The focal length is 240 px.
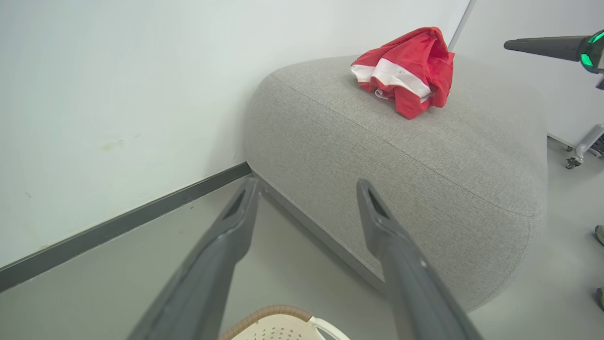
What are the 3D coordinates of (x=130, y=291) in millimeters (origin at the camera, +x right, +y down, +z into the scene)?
(-303, 214, 411)

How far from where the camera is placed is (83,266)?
424 mm

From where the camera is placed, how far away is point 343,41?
0.677 metres

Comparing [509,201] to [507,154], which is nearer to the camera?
[509,201]

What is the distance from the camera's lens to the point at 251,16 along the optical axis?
449mm

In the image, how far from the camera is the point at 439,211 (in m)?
0.317

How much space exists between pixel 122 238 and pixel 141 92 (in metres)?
0.300

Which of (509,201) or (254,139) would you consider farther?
(254,139)

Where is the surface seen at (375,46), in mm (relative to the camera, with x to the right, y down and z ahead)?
(247, -416, 814)

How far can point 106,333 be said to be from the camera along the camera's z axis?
1.174 feet

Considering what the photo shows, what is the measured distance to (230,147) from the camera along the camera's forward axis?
0.595m

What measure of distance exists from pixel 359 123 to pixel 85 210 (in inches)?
19.42

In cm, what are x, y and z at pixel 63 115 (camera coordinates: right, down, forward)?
(-32.7, -7.5, 32.5)

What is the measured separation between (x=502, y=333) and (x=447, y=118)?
1.616 ft

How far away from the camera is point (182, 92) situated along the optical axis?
1.425ft

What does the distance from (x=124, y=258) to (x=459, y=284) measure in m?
0.578

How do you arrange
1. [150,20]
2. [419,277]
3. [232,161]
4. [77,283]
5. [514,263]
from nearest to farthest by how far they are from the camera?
[419,277] → [514,263] → [150,20] → [77,283] → [232,161]

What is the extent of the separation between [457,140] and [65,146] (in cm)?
57.7

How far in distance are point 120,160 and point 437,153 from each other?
0.513 metres

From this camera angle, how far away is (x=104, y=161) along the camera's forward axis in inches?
15.62

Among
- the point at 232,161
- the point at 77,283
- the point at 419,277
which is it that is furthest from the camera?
the point at 232,161

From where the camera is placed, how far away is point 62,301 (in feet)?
1.228

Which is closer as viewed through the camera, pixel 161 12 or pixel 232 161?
pixel 161 12
